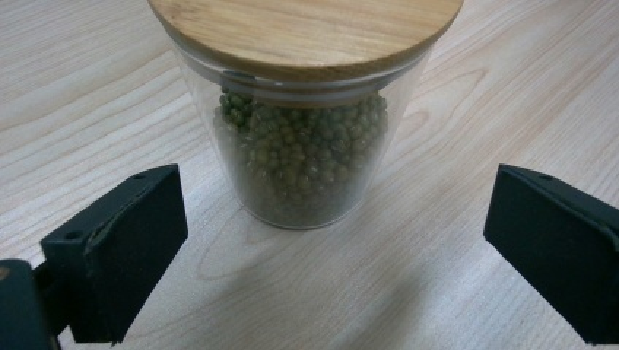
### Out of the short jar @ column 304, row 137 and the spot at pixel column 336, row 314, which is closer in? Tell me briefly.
Pretty sure it's the short jar @ column 304, row 137.

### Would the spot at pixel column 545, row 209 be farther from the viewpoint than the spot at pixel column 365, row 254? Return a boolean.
False

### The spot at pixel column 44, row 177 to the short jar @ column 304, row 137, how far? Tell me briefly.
roughly 14.4 centimeters

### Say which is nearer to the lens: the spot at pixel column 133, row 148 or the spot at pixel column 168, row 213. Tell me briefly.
The spot at pixel column 168, row 213 is closer.

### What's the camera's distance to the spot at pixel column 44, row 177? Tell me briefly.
Somewhere near 15.3 centimeters.

